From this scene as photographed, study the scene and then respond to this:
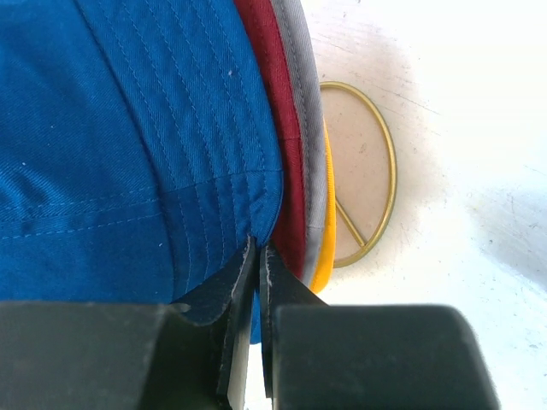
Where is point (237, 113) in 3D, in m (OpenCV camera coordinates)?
(-0.016, -0.042, 0.144)

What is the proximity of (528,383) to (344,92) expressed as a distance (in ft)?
0.649

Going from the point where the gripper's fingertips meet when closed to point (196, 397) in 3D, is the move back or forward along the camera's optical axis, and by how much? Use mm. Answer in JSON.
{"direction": "back", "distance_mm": 107}

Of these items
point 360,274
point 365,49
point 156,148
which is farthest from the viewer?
point 360,274

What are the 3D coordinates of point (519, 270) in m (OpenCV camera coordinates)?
(0.117, 0.029, 0.157)

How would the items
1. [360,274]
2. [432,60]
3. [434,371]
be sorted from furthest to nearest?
[360,274], [432,60], [434,371]

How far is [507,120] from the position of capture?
15.6 cm

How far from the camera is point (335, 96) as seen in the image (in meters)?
0.247

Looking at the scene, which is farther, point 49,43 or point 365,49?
point 365,49

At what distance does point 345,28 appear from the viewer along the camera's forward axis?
0.761 feet

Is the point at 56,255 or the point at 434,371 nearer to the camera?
the point at 434,371

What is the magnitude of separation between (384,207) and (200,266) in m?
0.124

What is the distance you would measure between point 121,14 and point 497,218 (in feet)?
0.660

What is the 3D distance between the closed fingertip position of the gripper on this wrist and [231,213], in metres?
0.021

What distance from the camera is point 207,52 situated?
0.142 metres

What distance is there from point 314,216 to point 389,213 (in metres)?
0.097

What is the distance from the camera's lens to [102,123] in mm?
162

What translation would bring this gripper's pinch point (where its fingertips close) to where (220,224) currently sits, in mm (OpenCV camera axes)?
(-19, -10, 11)

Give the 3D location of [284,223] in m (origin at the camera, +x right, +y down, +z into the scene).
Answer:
(0.004, 0.006, 0.146)

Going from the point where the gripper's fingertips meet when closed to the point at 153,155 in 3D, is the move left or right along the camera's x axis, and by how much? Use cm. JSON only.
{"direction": "left", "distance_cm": 5.1}

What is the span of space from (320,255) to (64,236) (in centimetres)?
12.6

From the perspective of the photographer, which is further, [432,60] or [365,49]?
[365,49]

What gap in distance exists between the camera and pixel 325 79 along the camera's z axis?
25.3 cm

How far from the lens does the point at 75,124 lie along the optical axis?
164 mm

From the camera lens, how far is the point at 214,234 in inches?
6.41

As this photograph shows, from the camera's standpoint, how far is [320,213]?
0.138 meters
